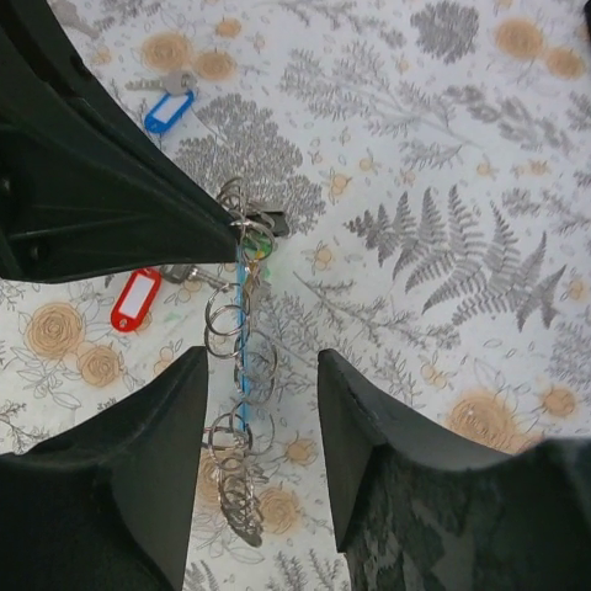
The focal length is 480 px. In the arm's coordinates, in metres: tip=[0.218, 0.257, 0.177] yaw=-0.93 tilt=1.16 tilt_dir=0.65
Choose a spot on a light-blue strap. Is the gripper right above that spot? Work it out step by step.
Light-blue strap: pixel (244, 371)
Going straight down, the gripper lands at: (270, 404)
Gap right in the image ≈ -0.017 m
Gap up in the image ≈ 0.021 m
Image right, in the arm's axes = (cos(yaw), sin(yaw)) = (cos(-0.93), sin(-0.93)) = (0.598, -0.802)
Image up, in the arm's axes = (-sin(yaw), cos(yaw)) = (0.802, 0.598)
Move = gap right × image right + gap up × image up = -0.017 × (0.598, -0.802) + 0.021 × (0.802, 0.598) = (0.007, 0.026) m
Target = tip + move = (0.218, 0.257) + (0.007, 0.026) = (0.225, 0.283) m
Length of the move = √(0.007² + 0.026²) = 0.027 m
Lined up (within 0.02 m)? 0.027 ≥ 0.02, so no
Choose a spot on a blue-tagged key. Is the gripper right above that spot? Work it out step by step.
Blue-tagged key: pixel (164, 111)
Going straight down, the gripper lands at: (270, 404)
Gap right in the image ≈ -0.079 m
Gap up in the image ≈ 0.216 m
Image right, in the arm's axes = (cos(yaw), sin(yaw)) = (cos(-0.93), sin(-0.93)) = (0.598, -0.802)
Image up, in the arm's axes = (-sin(yaw), cos(yaw)) = (0.802, 0.598)
Move = gap right × image right + gap up × image up = -0.079 × (0.598, -0.802) + 0.216 × (0.802, 0.598) = (0.126, 0.193) m
Target = tip + move = (0.218, 0.257) + (0.126, 0.193) = (0.344, 0.450) m
Length of the move = √(0.126² + 0.193²) = 0.230 m
Lined up (within 0.02 m)? 0.230 ≥ 0.02, so no
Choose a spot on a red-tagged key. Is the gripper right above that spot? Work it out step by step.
Red-tagged key: pixel (134, 299)
Going straight down, the gripper lands at: (270, 404)
Gap right in the image ≈ -0.092 m
Gap up in the image ≈ 0.070 m
Image right, in the arm's axes = (cos(yaw), sin(yaw)) = (cos(-0.93), sin(-0.93)) = (0.598, -0.802)
Image up, in the arm's axes = (-sin(yaw), cos(yaw)) = (0.802, 0.598)
Move = gap right × image right + gap up × image up = -0.092 × (0.598, -0.802) + 0.070 × (0.802, 0.598) = (0.001, 0.116) m
Target = tip + move = (0.218, 0.257) + (0.001, 0.116) = (0.219, 0.373) m
Length of the move = √(0.001² + 0.116²) = 0.116 m
Lined up (within 0.02 m)? 0.116 ≥ 0.02, so no
